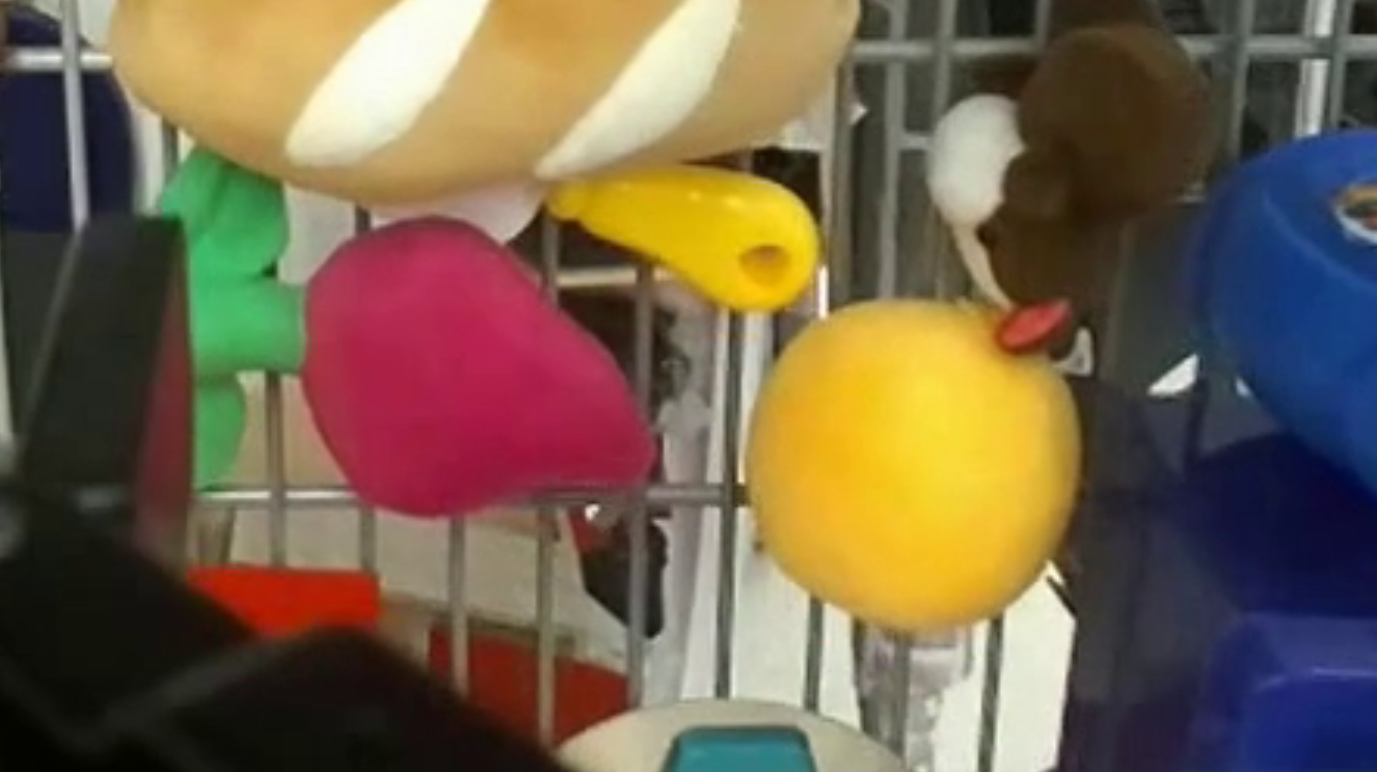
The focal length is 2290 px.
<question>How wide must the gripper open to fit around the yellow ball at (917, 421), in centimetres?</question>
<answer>Around 6.5 centimetres.</answer>
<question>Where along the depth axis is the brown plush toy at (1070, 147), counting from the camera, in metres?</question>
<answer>Around 0.435 metres.</answer>
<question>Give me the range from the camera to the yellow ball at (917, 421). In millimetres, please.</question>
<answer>Around 444 millimetres.</answer>
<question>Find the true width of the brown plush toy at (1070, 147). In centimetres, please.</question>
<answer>Around 4.3 centimetres.</answer>
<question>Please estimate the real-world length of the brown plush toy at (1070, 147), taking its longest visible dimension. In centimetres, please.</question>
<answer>Around 6.2 centimetres.</answer>
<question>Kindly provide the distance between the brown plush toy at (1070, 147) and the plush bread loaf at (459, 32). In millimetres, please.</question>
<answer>Around 121 millimetres.</answer>
